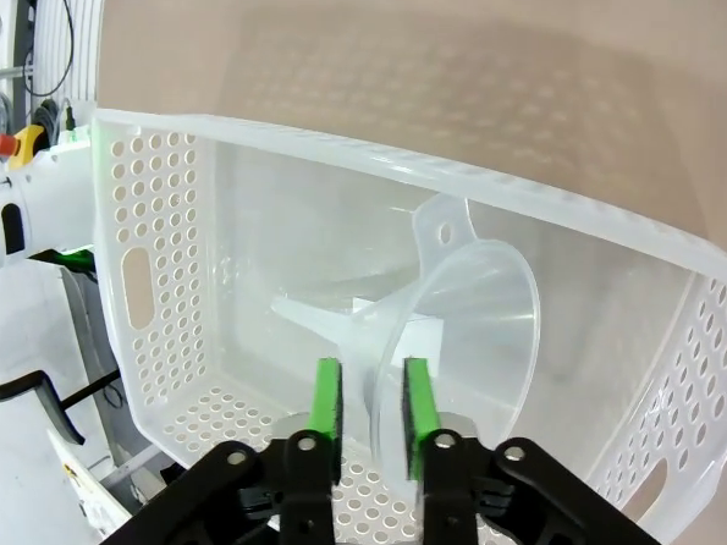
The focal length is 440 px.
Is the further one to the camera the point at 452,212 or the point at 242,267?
the point at 242,267

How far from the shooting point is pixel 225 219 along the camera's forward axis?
0.261 m

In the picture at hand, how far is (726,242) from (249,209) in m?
0.242

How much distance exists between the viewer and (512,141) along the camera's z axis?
0.552 feet

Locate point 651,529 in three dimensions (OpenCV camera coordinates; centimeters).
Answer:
(10.6, 9.4, 11.7)

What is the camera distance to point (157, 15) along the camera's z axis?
9.21 inches

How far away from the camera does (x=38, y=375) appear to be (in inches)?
70.64

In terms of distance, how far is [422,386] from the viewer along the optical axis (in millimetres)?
123

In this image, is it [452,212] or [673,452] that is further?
[452,212]

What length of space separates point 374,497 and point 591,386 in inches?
5.57

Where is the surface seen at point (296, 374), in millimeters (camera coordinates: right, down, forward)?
(-43, 66, 278)

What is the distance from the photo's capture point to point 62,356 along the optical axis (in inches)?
93.25

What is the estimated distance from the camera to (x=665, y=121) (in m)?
0.134

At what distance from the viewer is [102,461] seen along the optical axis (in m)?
2.945

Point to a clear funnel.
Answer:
(478, 326)

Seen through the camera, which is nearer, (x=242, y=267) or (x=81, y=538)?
(x=242, y=267)

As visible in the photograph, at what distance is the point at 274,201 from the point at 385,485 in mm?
182

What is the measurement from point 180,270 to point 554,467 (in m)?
0.239
